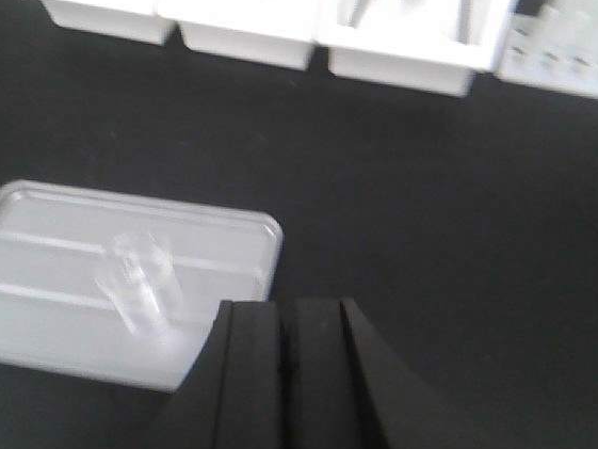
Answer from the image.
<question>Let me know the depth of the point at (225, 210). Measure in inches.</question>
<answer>roughly 17 in</answer>
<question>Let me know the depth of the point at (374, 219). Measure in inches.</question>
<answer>roughly 17 in</answer>
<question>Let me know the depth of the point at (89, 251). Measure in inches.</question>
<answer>roughly 16 in</answer>
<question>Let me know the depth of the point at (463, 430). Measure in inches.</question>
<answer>roughly 3 in</answer>
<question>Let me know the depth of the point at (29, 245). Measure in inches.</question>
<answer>roughly 16 in</answer>
